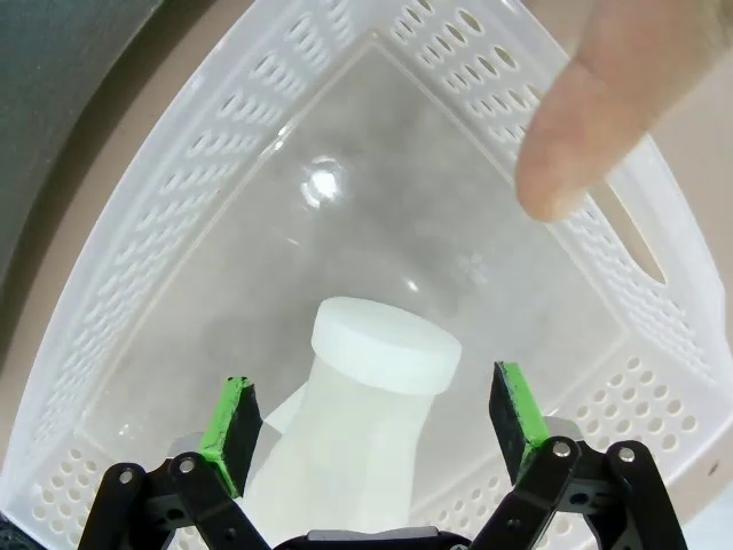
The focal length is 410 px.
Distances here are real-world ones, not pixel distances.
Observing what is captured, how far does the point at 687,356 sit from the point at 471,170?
0.398ft

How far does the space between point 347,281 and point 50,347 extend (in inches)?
4.56

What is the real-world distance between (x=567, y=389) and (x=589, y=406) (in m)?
0.016

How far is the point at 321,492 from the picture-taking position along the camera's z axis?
0.138 meters

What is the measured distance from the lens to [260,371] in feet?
0.608

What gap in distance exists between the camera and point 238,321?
6.92 inches

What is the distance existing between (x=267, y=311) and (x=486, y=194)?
103 mm

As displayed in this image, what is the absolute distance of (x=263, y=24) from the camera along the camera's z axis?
7.9 centimetres

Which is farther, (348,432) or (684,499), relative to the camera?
(684,499)

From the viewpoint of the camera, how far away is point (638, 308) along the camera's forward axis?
0.519ft

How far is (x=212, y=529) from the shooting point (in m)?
0.072

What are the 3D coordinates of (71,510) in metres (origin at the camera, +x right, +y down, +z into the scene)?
(-0.162, 0.123, 0.161)

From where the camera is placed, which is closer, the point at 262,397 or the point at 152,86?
the point at 152,86

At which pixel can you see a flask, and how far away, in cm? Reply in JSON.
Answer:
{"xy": [385, 350], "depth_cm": 12.7}

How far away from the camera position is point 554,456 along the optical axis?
3.47 inches

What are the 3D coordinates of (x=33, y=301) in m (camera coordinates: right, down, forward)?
(-0.177, 0.009, 0.170)

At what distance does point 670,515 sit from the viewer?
0.204 ft

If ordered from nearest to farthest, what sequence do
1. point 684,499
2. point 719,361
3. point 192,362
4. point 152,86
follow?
point 719,361, point 152,86, point 192,362, point 684,499
